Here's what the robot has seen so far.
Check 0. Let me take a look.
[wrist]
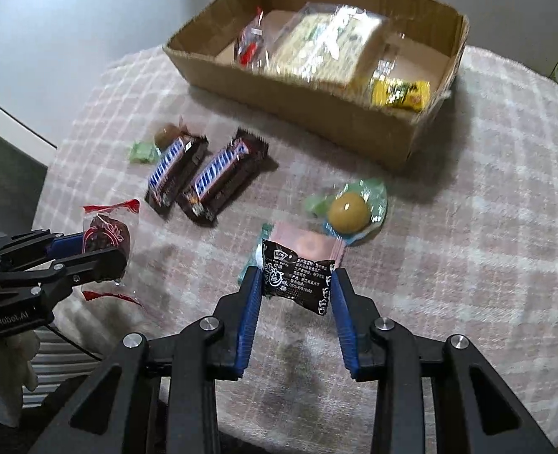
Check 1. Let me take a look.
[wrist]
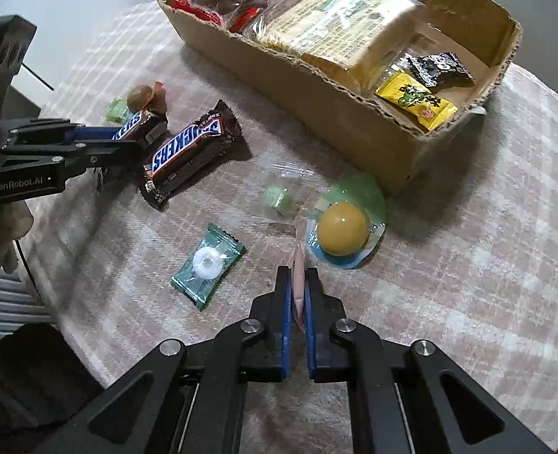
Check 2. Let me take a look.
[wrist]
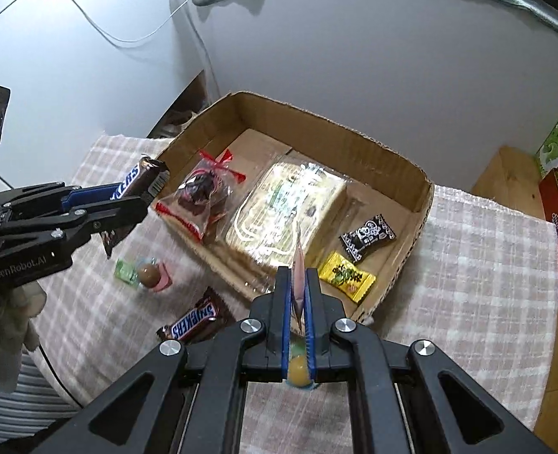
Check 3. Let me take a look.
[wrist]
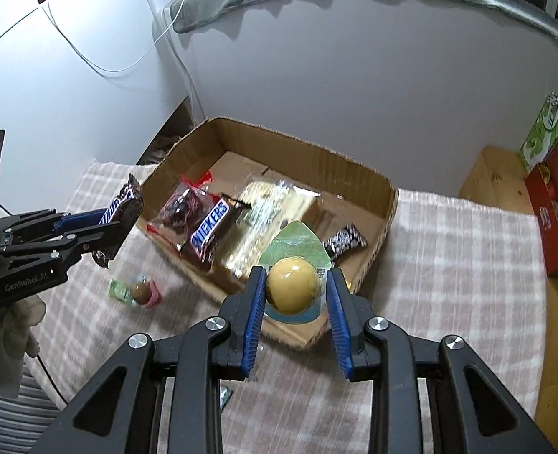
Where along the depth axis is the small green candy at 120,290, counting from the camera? 11.2 inches
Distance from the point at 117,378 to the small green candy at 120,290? 11.2 inches
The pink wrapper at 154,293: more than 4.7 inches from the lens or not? yes
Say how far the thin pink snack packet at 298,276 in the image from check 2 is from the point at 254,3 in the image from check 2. 26.1 inches
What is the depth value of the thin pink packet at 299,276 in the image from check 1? 4.8 inches
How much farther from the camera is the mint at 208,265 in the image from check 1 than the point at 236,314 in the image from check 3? 2.0 inches
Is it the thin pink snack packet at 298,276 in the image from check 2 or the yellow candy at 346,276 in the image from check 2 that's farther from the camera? the yellow candy
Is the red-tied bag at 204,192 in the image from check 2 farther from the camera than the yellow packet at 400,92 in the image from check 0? yes
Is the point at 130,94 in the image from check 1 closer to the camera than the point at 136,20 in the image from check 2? yes
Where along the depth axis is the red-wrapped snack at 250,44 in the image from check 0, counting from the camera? 7.3 inches
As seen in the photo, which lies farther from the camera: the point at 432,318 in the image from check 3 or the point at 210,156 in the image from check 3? the point at 210,156 in the image from check 3
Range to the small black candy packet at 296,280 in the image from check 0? 4.7 inches
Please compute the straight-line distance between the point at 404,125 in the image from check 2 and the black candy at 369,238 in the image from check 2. 23.3 inches
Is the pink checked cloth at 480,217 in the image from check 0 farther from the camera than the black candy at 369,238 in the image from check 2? no
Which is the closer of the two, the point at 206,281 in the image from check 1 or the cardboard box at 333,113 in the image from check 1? the cardboard box at 333,113 in the image from check 1
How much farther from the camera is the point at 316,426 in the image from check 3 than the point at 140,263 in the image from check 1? 1.0 inches
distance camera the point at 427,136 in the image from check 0 6.7 inches
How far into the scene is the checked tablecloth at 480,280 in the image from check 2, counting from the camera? 7.9 inches
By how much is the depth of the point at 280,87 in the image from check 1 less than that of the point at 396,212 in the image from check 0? 1.5 inches
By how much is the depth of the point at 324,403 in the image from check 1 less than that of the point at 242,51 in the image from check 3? 18.0 inches
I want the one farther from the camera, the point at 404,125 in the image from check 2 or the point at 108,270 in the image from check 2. the point at 404,125 in the image from check 2
